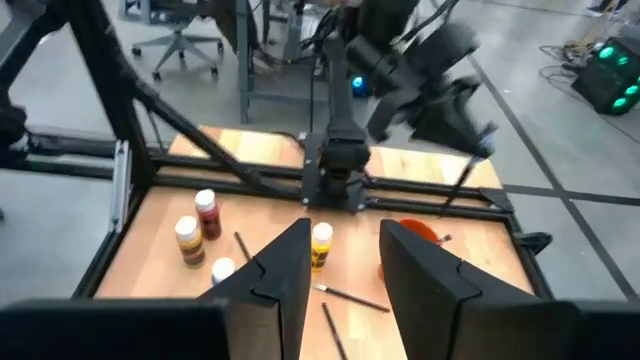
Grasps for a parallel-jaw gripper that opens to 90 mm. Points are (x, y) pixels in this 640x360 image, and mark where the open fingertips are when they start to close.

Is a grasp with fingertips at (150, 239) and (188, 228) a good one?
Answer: No

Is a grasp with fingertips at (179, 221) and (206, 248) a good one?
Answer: Yes

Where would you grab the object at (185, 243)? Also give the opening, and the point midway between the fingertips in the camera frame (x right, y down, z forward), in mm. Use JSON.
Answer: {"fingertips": [[170, 243], [207, 231]], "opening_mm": 53, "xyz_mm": [-192, 88, 480]}

